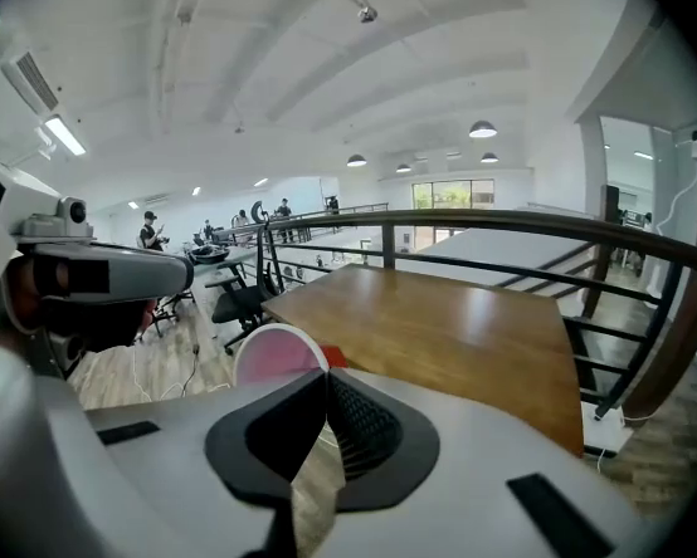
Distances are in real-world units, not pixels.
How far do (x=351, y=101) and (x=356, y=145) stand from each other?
6.622 ft

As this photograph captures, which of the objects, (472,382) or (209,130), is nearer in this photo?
(472,382)

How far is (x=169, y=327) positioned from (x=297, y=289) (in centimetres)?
242.5

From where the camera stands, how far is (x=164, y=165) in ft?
9.80

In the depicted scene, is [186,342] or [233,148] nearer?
[186,342]

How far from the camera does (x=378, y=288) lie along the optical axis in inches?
31.89

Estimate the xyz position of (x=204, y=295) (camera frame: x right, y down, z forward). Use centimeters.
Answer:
(-140.3, 17.4, 155.2)

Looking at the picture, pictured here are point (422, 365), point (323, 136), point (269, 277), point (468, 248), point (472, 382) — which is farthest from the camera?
point (323, 136)

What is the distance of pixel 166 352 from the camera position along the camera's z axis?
142.6 cm

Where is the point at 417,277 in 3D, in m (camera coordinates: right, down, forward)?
(0.319, -0.008, 0.869)

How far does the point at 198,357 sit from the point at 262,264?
1176 mm

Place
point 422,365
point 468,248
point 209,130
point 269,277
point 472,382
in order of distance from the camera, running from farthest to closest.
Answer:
point 209,130 > point 468,248 > point 269,277 > point 422,365 > point 472,382

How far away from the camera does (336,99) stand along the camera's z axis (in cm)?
335.6

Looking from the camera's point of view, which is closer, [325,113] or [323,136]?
[325,113]

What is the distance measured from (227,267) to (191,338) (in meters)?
0.99

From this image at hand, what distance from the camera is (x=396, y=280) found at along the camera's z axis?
0.85 meters

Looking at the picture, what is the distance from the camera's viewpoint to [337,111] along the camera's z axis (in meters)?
3.81

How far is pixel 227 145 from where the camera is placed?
364.8 centimetres

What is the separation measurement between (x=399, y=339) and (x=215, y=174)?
5965mm

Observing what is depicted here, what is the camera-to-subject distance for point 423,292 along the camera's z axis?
28.74 inches

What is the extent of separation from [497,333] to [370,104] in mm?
5380

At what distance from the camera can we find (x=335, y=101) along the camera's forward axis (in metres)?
3.40

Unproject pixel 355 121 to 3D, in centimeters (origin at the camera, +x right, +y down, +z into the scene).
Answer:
(29.3, -429.2, 430.4)
